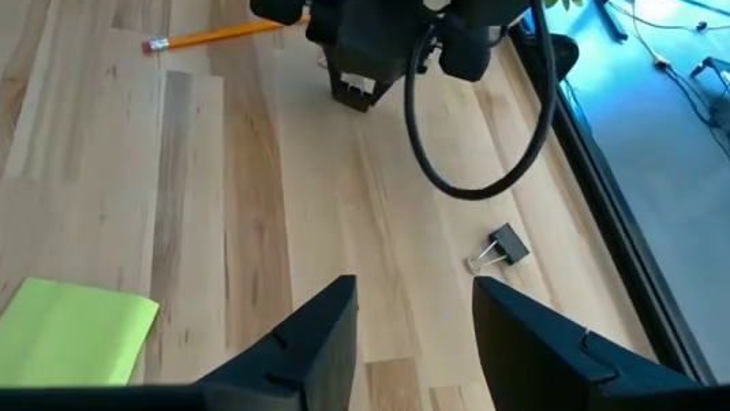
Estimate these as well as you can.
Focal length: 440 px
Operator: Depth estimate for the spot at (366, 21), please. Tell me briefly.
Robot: Around 12.1 in.
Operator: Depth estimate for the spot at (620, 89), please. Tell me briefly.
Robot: Around 100.8 in.
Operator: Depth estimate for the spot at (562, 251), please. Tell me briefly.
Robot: Around 16.3 in.
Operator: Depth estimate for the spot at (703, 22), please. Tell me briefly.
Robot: Around 137.8 in.
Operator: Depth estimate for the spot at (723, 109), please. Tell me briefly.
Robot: Around 109.8 in.
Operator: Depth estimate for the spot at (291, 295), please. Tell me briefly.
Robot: Around 12.0 in.
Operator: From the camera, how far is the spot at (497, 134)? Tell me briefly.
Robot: Roughly 18.7 in from the viewpoint.
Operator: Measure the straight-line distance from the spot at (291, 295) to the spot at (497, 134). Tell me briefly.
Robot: Around 11.5 in, point to point.
